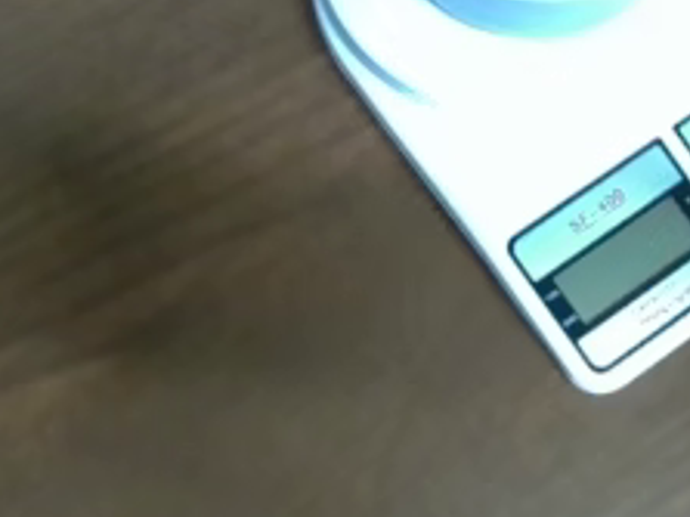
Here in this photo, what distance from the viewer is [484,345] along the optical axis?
1.147ft

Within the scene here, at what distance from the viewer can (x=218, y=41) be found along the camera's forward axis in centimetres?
39.6

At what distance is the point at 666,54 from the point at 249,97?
0.502ft

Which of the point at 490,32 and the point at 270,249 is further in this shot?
the point at 270,249

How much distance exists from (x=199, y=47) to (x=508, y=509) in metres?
0.207

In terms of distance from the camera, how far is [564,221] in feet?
1.109

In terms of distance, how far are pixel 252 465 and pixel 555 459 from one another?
4.09 inches

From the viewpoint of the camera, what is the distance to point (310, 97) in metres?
0.385

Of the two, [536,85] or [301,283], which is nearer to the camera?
[536,85]

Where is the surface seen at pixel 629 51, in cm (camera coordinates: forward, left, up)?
(35.1, -10.1, 7.3)

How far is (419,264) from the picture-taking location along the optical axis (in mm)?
361

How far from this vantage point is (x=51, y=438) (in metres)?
0.356

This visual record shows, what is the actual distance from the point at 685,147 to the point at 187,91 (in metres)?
0.184

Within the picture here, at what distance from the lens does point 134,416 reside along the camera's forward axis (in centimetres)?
35.5

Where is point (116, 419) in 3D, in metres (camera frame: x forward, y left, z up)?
(0.356, 0.078, -0.056)

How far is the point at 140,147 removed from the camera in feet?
1.267

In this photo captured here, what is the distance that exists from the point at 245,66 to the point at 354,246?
0.270 feet

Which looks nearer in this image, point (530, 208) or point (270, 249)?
point (530, 208)

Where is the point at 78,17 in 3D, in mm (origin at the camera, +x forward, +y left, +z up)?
(405, 99, 91)

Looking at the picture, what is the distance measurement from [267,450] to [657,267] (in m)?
0.147

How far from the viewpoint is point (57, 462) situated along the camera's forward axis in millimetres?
353
